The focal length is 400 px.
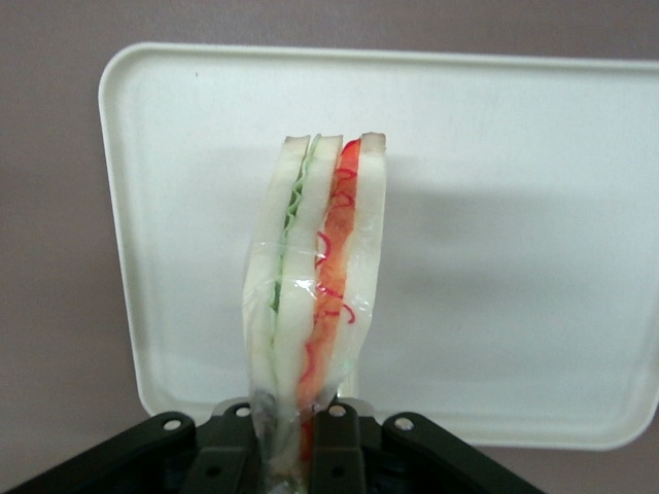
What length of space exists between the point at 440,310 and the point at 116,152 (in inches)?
9.19

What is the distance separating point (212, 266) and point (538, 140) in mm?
222

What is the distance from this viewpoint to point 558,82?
23.0cm

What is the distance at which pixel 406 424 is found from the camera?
107 mm

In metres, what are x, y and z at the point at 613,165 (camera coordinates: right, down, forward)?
(0.173, -0.054, 0.244)

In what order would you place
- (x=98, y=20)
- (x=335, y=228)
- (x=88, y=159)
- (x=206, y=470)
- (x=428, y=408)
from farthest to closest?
(x=428, y=408), (x=88, y=159), (x=98, y=20), (x=335, y=228), (x=206, y=470)

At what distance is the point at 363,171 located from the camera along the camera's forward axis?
0.158m

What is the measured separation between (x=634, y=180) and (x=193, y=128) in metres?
0.275

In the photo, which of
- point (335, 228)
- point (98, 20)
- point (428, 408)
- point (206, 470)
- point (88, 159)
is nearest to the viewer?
point (206, 470)

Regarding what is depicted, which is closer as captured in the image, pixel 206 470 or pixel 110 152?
pixel 206 470

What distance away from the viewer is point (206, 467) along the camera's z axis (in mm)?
87

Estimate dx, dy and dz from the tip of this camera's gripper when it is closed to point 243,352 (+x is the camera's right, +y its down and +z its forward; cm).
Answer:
(-5.3, 2.0, 12.7)

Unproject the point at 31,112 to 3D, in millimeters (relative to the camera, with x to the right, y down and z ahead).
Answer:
(-184, -86, 243)

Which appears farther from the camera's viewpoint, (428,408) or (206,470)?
(428,408)

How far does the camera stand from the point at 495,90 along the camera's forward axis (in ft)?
0.760

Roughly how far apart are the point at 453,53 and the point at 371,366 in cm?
21.2

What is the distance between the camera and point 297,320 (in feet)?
0.403

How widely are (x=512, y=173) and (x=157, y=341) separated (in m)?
0.268

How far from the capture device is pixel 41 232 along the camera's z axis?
0.267m

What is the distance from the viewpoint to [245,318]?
0.127 m

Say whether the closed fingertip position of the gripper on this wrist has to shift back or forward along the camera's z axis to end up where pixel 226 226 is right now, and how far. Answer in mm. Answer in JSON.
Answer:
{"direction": "forward", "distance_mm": 99}

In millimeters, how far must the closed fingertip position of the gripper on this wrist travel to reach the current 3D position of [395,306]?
127

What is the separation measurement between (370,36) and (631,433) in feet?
1.126

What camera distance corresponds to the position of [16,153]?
0.251 metres

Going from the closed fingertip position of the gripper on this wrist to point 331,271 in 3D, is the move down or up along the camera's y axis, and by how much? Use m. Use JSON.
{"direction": "up", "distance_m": 0.046}

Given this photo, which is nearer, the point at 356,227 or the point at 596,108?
the point at 356,227

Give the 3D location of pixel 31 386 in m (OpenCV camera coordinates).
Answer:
(-0.232, 0.103, 0.306)
